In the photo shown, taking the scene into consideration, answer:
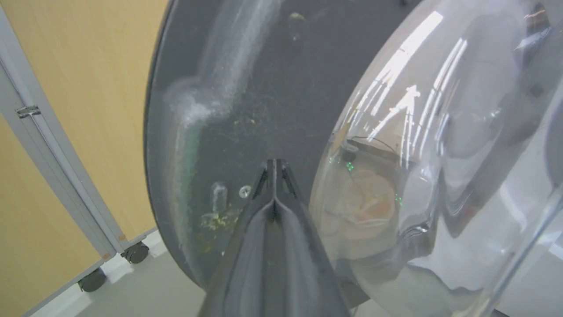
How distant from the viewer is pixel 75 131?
59.4 centimetres

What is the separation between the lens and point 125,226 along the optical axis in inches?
29.55

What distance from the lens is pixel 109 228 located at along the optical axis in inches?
28.41

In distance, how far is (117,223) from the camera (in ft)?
2.411

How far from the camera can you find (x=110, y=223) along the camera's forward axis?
723mm

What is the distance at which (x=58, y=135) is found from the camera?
1.880ft
